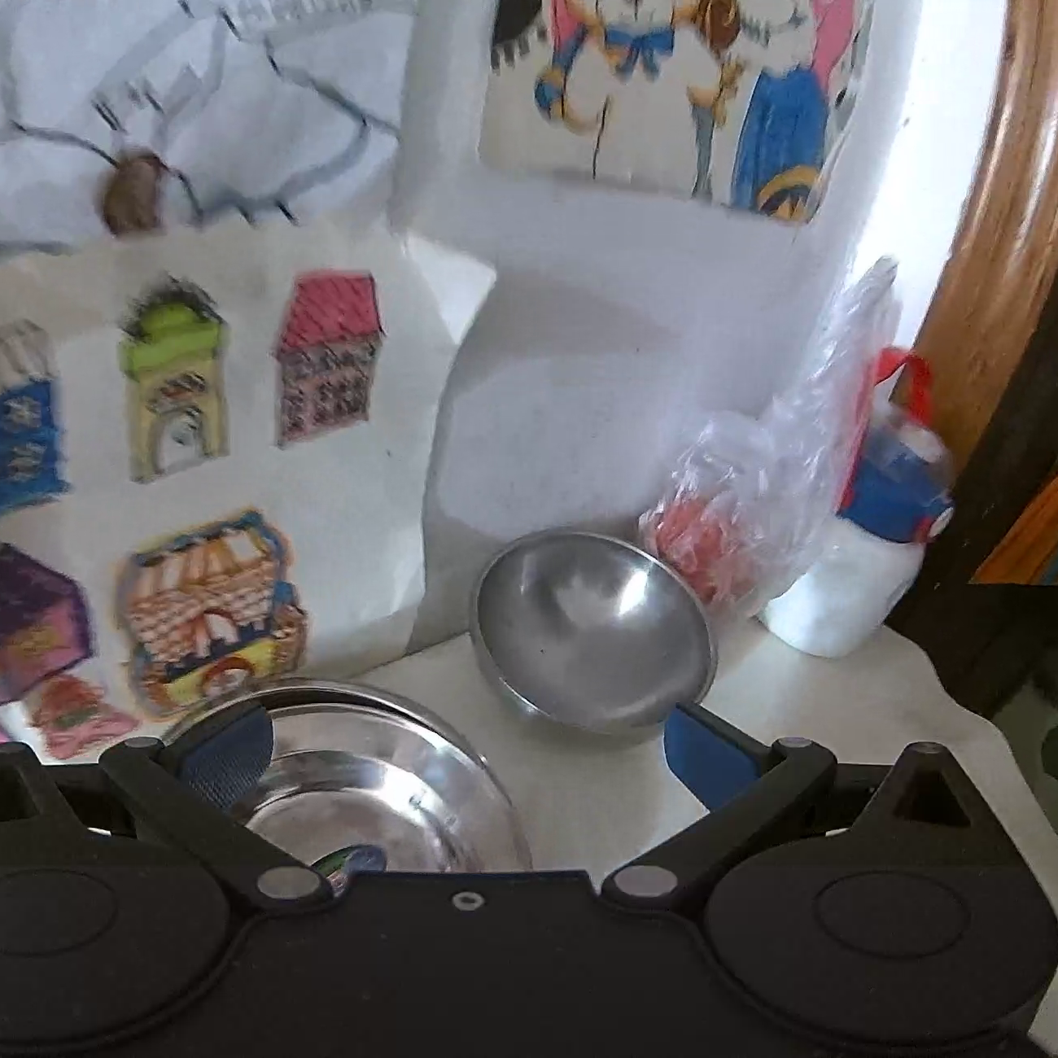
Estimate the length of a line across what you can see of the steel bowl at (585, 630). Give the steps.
Actual span ≈ 12.8 cm
Opposite edges: (473, 595), (715, 670)
Apparent span = √((715 − 473)² + (670 − 595)²) = 253 px
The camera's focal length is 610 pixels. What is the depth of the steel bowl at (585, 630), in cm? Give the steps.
Distance from the camera = focal length × actual span / apparent span = 610 × 12.8 / 253 = 30.9 cm
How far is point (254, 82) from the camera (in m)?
0.12
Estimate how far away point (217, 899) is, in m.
0.05
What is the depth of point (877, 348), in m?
0.27
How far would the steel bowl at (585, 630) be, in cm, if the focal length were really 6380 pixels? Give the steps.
Distance from the camera = focal length × actual span / apparent span = 6380 × 12.8 / 253 = 322.8 cm
